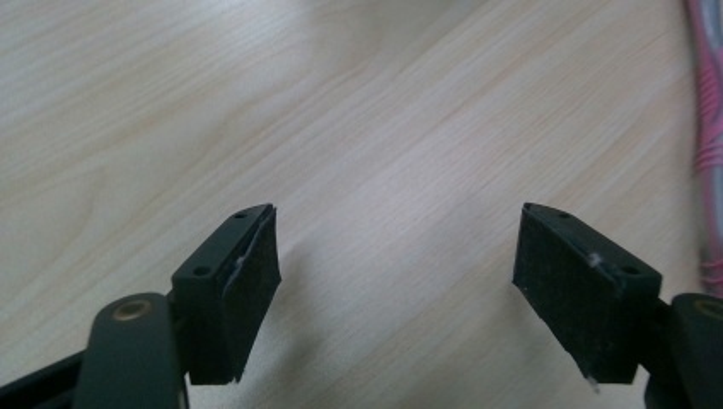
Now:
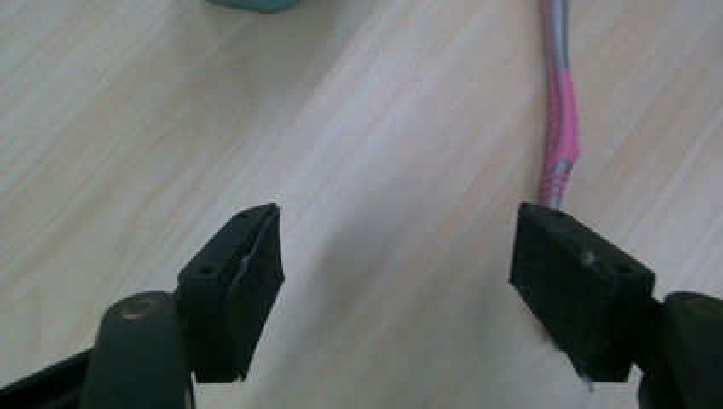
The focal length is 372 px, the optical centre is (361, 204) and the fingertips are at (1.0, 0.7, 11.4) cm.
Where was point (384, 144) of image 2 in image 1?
[512, 94]
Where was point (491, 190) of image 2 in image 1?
[633, 157]
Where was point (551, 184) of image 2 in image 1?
[714, 154]
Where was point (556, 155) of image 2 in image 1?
[716, 128]
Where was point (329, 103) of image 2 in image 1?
[457, 50]
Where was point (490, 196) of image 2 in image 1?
[631, 164]
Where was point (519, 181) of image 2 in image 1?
[665, 155]
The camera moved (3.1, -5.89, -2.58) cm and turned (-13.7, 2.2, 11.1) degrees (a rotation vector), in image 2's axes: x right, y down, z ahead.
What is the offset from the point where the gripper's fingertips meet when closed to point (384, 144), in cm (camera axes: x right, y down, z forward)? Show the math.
Same point in image 1: (512, 94)
Lens distortion: small
With the camera's turn undone = (512, 94) rotated by (13.7, -2.2, -11.1) degrees = (477, -39)
Disparity in y = -39 − 144 = -183 px
Pixels from centre = -39 − 204 = -243 px
Depth = (focal length × move down − pixels from centre × move ahead) / disparity = (372 × (-5.89) − (-243) × (-2.58)) / (-183) = (-2191.08 − 626.94) / (-183) = -2818.02 / (-183) = 15.4 cm
Right of the camera = (x − centre x) × depth / focal length = (384 − 361) × 15.4 / 372 = 1.0 cm
Down from the camera = (y − centre y) × depth / focal length = (144 − 204) × 15.4 / 372 = -2.5 cm
From the fingertips = (right, down, depth) − fingertips = (1.0, -2.5, 15.4) − (1.0, 0.7, 11.4) = (0.0, -3.2, 4.0) cm
Would closing now pinch that exact spot? no
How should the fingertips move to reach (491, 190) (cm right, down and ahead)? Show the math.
Same point in image 1: (633, 157)
Lens distortion: small
With the camera's turn undone = (633, 157) rotated by (13.7, -2.2, -11.1) degrees = (608, 11)
Disparity in y = 11 − 190 = -179 px
Pixels from centre = 11 − 204 = -193 px
Depth = (focal length × move down − pixels from centre × move ahead) / disparity = (372 × (-5.89) − (-193) × (-2.58)) / (-179) = (-2191.08 − 497.94) / (-179) = -2689.02 / (-179) = 15.0 cm
Right of the camera = (x − centre x) × depth / focal length = (491 − 361) × 15.0 / 372 = 5.2 cm
Down from the camera = (y − centre y) × depth / focal length = (190 − 204) × 15.0 / 372 = -0.6 cm
From the fingertips = (right, down, depth) − fingertips = (5.2, -0.6, 15.0) − (1.0, 0.7, 11.4) = (4.2, -1.3, 3.6) cm
Would closing now pinch that exact spot? no
